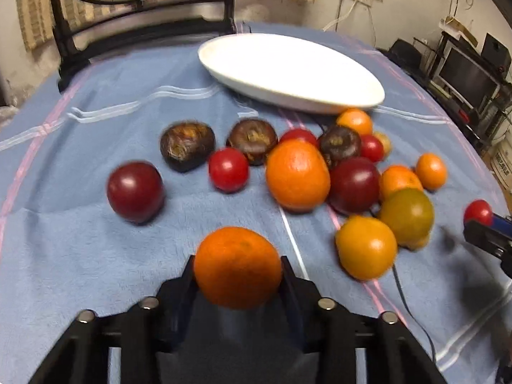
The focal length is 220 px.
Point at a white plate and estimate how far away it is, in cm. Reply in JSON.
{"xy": [281, 70], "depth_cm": 26.6}
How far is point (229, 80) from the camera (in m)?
0.190
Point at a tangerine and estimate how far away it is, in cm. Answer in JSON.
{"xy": [237, 272], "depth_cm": 9.2}
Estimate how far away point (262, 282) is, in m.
0.094
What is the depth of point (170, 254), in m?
0.128
